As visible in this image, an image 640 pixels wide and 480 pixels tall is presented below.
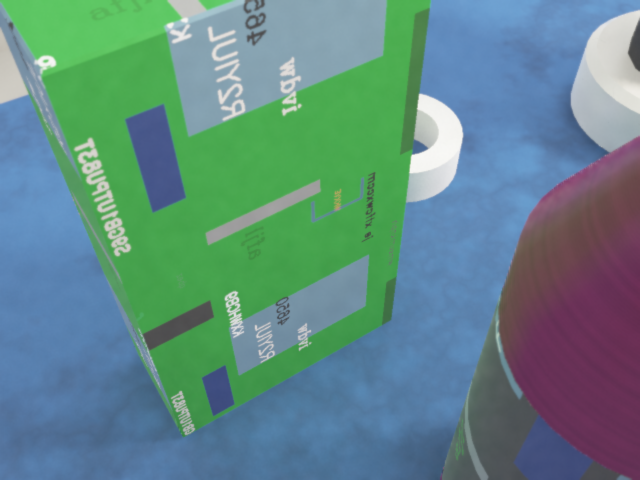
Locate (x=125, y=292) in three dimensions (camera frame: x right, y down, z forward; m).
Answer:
(-0.050, 0.013, 0.185)

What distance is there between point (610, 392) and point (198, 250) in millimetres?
108

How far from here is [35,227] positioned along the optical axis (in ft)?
1.04

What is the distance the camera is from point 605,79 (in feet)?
1.06

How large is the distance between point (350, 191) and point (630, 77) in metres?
0.18

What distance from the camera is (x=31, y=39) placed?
0.446 feet

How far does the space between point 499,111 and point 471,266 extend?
0.324ft

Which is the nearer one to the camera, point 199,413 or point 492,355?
point 492,355

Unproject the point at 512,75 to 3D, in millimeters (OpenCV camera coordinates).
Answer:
(100, -86, 377)

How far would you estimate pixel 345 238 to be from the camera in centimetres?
22.5

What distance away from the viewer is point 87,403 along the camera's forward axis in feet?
0.87

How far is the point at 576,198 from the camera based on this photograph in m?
0.13

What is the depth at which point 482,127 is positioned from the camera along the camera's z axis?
35.3cm

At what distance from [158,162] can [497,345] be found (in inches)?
3.27

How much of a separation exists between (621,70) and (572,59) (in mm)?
63

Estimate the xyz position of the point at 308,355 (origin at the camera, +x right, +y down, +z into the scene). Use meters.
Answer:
(-0.004, 0.042, 0.266)

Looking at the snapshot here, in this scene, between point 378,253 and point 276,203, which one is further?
point 378,253

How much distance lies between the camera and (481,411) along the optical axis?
169 millimetres

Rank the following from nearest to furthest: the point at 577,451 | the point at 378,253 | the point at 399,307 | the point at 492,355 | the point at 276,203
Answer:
1. the point at 577,451
2. the point at 492,355
3. the point at 276,203
4. the point at 378,253
5. the point at 399,307

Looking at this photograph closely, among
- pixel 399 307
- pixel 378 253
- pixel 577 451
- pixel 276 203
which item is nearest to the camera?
pixel 577 451

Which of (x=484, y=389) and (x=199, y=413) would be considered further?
(x=199, y=413)

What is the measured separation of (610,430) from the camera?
0.407 feet

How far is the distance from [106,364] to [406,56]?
0.549 feet
